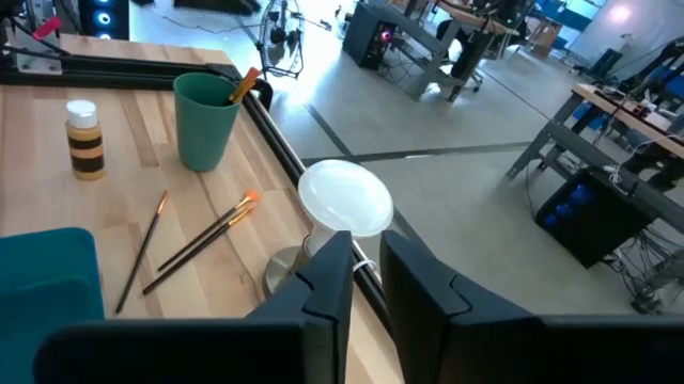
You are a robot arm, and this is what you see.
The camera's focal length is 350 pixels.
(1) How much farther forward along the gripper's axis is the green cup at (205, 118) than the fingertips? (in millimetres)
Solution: Close to 353 millimetres.
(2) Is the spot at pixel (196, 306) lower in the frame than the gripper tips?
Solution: Yes.
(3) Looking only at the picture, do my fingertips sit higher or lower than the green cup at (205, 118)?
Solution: The fingertips are lower in the picture.
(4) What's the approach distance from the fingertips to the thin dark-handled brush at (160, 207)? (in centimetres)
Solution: Around 30.9 centimetres forward.
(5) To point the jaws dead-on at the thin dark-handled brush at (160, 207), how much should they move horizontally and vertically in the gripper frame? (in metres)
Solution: It's 0.239 metres to the left and 0.121 metres down in the gripper's frame.
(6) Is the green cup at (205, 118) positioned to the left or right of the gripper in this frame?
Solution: Going by the photo, left.
